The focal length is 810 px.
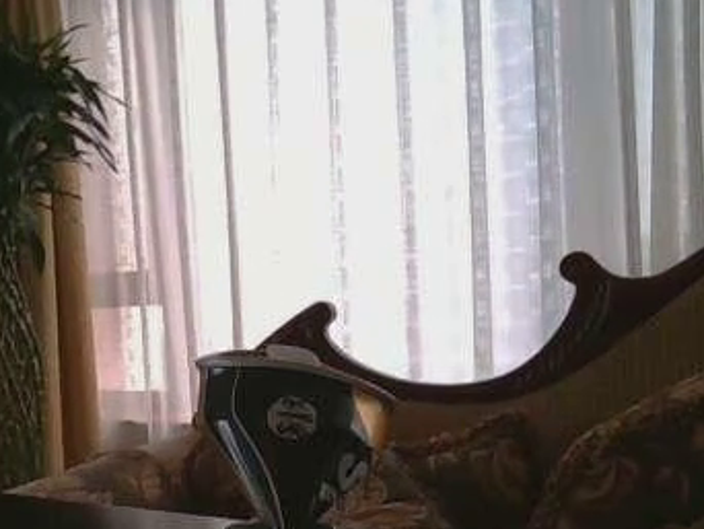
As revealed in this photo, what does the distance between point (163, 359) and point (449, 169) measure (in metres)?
1.14

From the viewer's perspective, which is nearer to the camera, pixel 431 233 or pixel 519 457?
pixel 519 457

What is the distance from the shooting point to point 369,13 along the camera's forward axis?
7.907 feet

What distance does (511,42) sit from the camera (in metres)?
2.27

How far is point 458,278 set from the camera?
7.588 feet

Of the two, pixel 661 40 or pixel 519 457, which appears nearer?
pixel 519 457

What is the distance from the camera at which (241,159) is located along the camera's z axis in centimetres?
255.8

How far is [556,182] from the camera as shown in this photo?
7.302ft

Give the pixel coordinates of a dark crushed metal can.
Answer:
[287,435]

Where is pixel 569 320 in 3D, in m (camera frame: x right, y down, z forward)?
(0.418, 0.113, 1.637)

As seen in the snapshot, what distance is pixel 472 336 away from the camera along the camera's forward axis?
7.539ft

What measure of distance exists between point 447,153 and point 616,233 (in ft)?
1.61

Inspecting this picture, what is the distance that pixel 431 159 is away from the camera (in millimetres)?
2341

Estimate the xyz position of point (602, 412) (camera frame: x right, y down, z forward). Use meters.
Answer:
(0.446, 0.271, 1.501)

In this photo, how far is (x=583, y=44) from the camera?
7.248 feet

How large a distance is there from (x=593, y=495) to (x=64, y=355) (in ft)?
6.45

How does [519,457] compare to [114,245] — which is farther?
[114,245]

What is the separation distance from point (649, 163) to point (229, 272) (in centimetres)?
122.8
